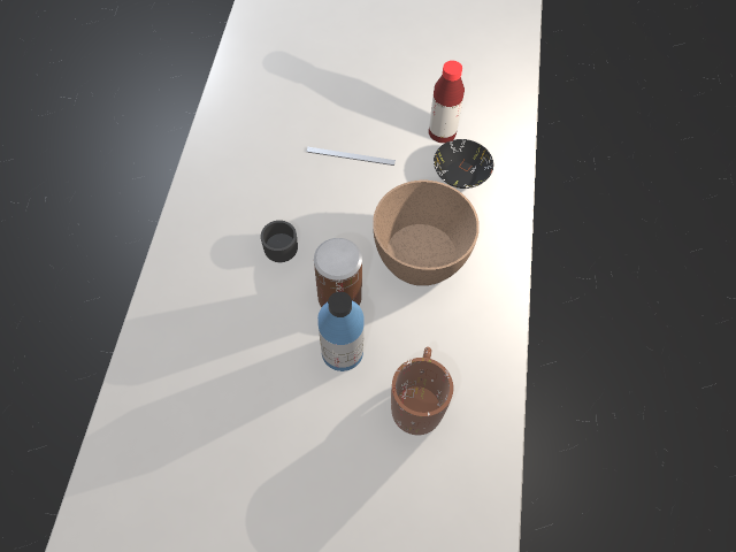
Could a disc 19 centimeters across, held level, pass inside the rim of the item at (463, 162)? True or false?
false
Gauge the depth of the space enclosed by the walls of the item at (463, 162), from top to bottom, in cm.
3
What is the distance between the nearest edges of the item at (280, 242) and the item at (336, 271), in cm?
7
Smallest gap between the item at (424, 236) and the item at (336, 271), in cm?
4
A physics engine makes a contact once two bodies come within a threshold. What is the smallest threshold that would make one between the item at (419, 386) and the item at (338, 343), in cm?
7
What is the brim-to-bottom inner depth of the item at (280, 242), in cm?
3
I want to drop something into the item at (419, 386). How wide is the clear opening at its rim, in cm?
7
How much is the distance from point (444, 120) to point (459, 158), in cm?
7
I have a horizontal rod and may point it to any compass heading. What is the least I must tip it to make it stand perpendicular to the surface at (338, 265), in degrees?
90
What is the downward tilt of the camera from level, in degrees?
62
